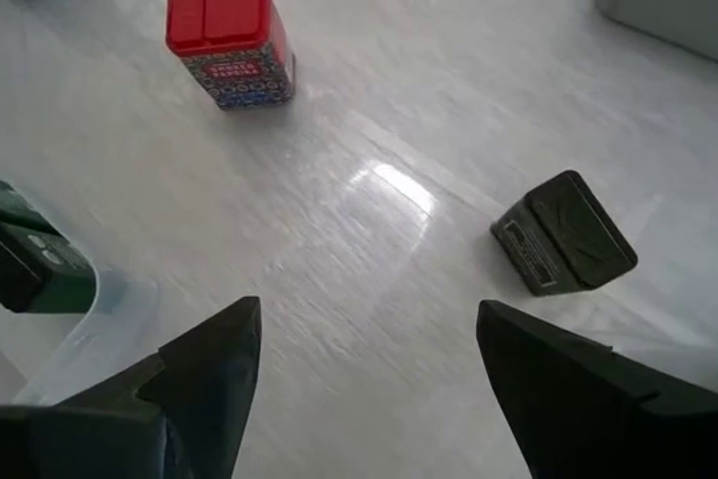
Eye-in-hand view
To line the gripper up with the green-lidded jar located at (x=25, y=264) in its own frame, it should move 19 cm to the left and 4 cm down.
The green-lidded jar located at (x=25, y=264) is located 24 cm from the end effector's fingertips.
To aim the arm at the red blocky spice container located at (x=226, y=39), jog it 7 cm to the left and 8 cm up.
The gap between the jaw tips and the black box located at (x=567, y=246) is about 15 cm.
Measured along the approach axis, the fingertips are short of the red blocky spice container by 19 cm.
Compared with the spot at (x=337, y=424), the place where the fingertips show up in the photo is higher.
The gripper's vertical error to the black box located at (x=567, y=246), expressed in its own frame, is 2 cm down.
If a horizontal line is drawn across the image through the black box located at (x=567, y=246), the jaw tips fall below it.
